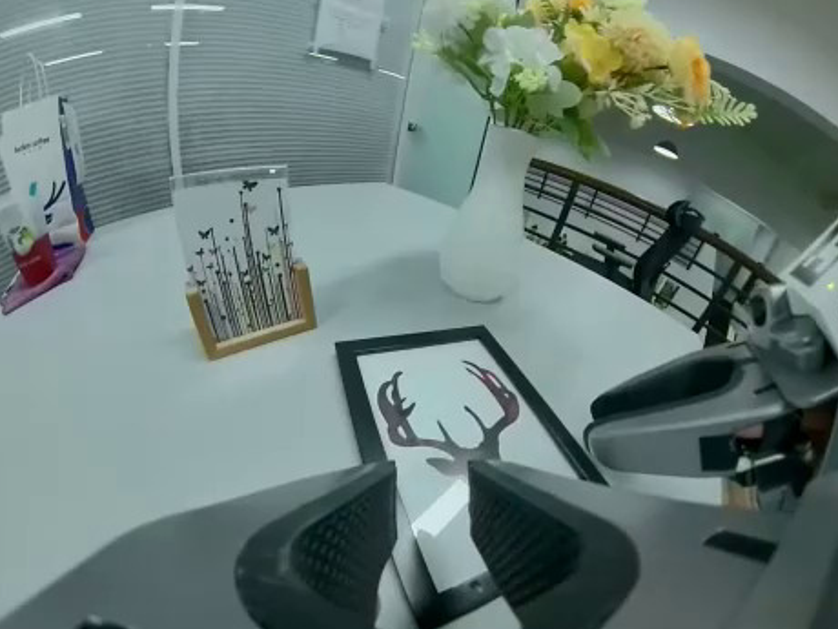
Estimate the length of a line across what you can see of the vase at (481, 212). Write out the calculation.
True span ~ 7.6 cm
Endpoints: (457, 209), (522, 219)
Span in pixels = sqrt((522 - 457)**2 + (219 - 209)**2) = 66 px
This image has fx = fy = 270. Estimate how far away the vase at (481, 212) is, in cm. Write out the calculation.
Distance = focal length * true span / span in pixels = 270 * 7.6 / 66 = 31.1 cm
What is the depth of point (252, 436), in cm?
15.6
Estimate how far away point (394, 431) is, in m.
0.18
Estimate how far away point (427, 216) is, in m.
0.64
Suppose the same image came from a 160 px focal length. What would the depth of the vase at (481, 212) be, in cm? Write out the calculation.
Distance = focal length * true span / span in pixels = 160 * 7.6 / 66 = 18.4 cm
